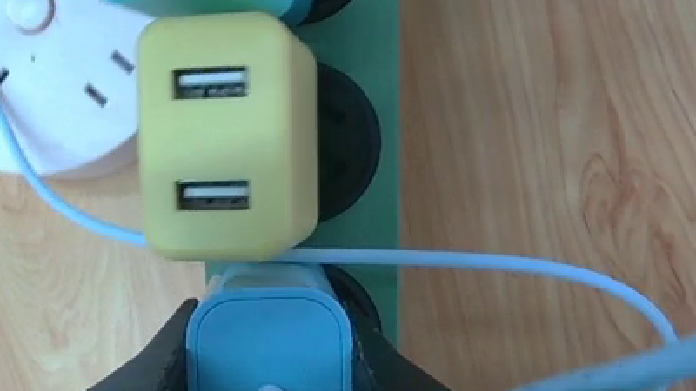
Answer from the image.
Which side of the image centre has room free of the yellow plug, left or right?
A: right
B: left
A

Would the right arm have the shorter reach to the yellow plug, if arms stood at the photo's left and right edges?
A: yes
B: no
B

